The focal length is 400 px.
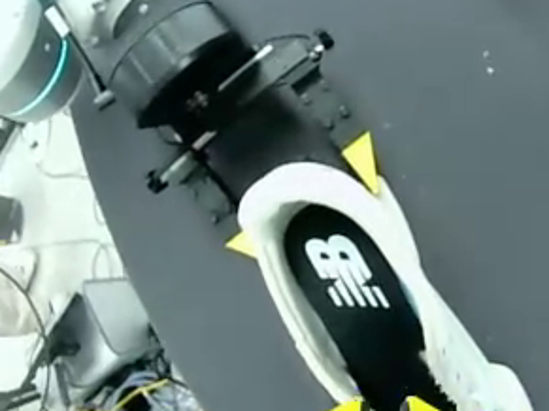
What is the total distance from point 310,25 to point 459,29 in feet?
0.398

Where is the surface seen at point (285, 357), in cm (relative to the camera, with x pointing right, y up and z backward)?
(0.5, -11.4, -29.0)

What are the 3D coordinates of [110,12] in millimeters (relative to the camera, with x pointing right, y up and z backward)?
(-106, 116, -209)

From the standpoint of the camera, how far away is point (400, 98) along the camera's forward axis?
0.279 meters

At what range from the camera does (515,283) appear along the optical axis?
0.234 meters

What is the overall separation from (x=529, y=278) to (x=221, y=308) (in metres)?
0.236

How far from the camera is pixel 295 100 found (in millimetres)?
308

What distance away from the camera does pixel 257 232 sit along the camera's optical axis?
196 millimetres

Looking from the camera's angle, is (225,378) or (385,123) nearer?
(385,123)

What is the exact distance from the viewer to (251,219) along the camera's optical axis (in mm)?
186

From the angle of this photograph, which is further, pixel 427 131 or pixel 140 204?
pixel 140 204

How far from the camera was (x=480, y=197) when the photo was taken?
251mm

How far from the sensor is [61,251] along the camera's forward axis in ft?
4.779

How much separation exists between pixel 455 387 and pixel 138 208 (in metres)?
0.300

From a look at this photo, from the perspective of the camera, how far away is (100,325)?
36.60 inches

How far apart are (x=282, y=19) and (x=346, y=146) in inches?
6.31

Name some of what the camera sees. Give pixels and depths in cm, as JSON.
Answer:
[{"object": "dark insole", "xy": [357, 295], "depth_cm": 23.4}]

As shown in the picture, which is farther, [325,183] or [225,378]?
[225,378]
